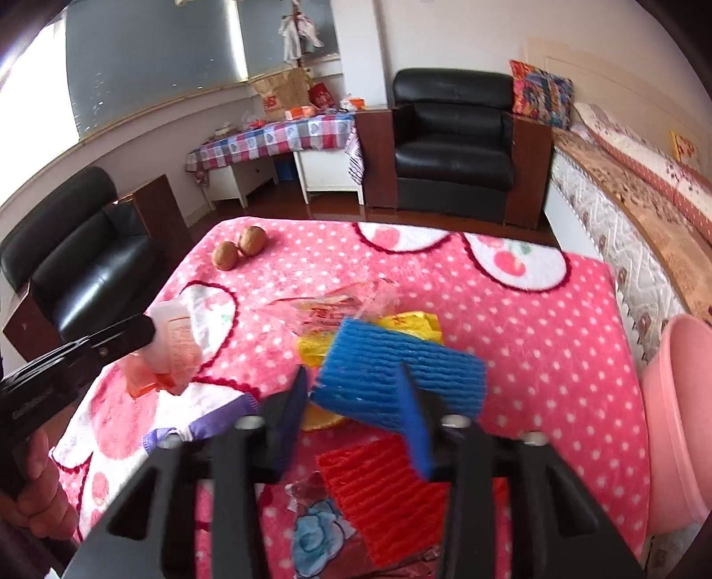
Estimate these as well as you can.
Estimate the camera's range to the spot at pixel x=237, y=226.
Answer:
Close to 34.8 centimeters.
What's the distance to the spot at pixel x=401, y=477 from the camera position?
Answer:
The camera is 9.5 centimeters from the spot at pixel x=401, y=477.
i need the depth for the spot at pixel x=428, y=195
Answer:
It's about 120.4 centimeters away.
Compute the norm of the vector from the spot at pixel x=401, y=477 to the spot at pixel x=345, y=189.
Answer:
Somewhere around 151.4 centimeters.
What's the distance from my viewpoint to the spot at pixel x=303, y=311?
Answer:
Roughly 17.5 centimeters.
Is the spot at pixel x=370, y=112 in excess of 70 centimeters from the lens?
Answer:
yes
